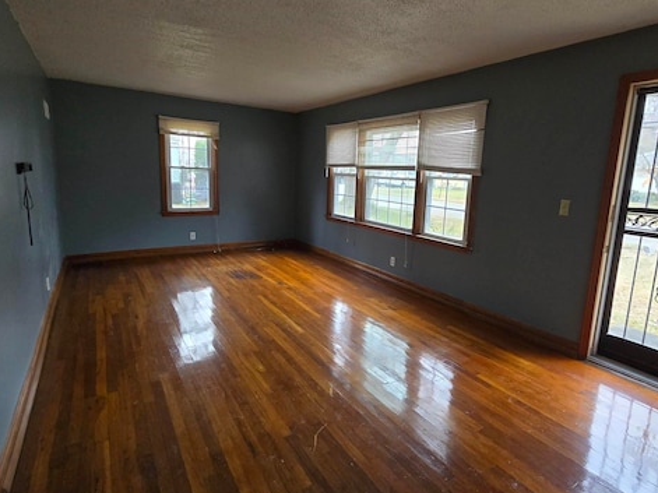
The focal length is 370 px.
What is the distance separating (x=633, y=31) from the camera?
7.45 ft

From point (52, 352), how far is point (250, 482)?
6.61 feet

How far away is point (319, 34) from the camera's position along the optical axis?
2.70 metres

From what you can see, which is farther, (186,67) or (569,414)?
(186,67)

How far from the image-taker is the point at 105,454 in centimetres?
183

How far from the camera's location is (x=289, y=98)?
516cm

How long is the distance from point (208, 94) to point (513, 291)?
14.9 feet

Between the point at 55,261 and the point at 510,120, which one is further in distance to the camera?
the point at 55,261

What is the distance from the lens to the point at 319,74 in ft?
12.6

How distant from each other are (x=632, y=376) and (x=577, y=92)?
2.08m

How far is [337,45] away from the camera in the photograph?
2.92 metres

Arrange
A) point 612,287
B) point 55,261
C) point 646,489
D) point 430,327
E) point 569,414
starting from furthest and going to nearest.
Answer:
point 55,261
point 430,327
point 612,287
point 569,414
point 646,489

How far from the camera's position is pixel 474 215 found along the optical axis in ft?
11.4

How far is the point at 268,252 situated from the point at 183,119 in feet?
7.71

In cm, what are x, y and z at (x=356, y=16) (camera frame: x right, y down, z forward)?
(19, -151, 235)

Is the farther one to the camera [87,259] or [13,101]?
[87,259]

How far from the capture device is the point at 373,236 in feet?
15.9

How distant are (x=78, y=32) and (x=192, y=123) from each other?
249 centimetres

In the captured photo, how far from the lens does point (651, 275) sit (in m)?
2.52

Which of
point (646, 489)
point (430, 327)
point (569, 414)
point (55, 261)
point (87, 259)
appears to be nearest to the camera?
point (646, 489)

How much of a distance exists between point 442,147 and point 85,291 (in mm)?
4080

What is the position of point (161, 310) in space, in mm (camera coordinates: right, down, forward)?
(-1546, 590, 3572)

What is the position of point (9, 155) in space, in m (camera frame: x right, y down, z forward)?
(-1.82, -0.53, 2.22)
